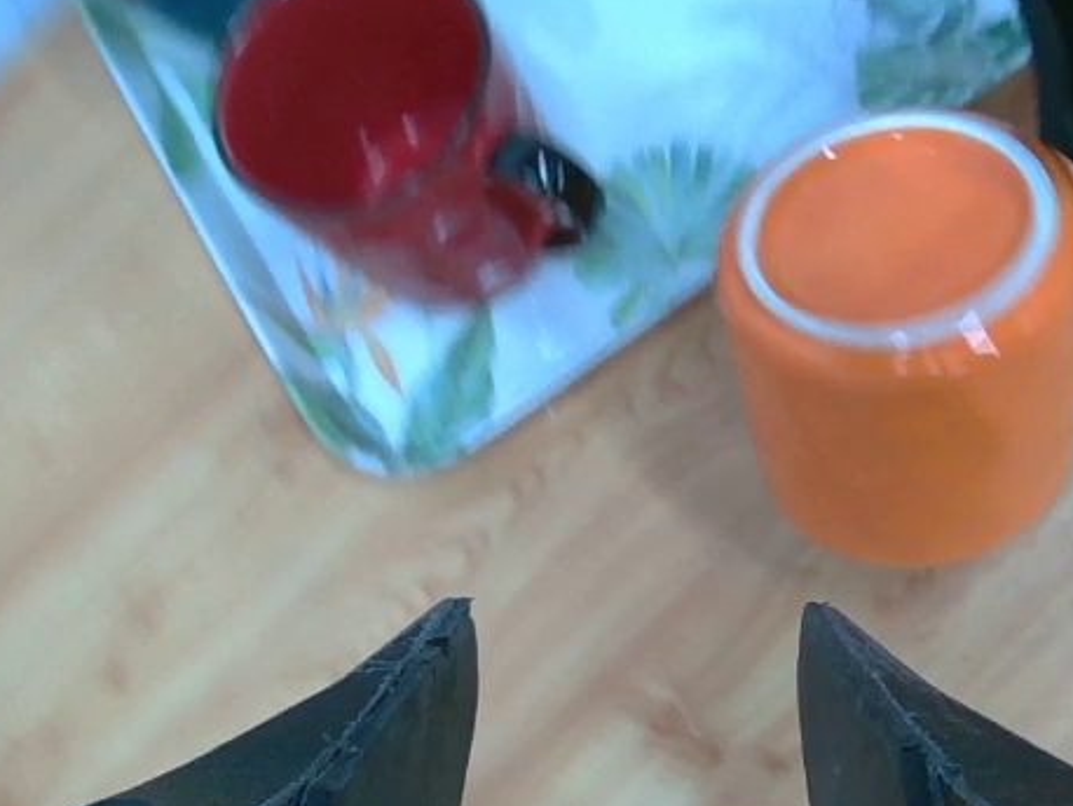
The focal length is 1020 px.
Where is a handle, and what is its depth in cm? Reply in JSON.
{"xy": [525, 158], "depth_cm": 28.4}
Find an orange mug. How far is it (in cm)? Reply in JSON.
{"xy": [905, 268], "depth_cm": 21.5}
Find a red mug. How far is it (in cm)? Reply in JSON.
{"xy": [380, 134], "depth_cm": 35.7}
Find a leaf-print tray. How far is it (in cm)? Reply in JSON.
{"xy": [704, 41], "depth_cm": 36.5}
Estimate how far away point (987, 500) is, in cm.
24.5
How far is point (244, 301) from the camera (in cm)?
36.8
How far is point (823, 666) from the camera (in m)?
0.13
